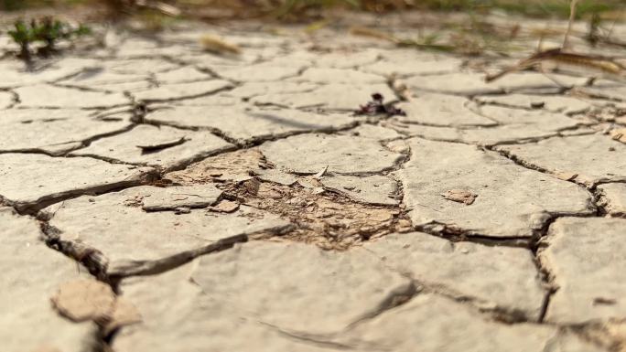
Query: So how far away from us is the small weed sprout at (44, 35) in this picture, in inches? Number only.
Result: 40.5
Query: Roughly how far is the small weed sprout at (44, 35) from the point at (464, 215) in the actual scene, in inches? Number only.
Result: 23.2
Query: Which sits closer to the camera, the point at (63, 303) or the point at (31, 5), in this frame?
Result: point at (63, 303)
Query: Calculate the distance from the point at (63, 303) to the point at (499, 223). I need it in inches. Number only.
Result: 9.8
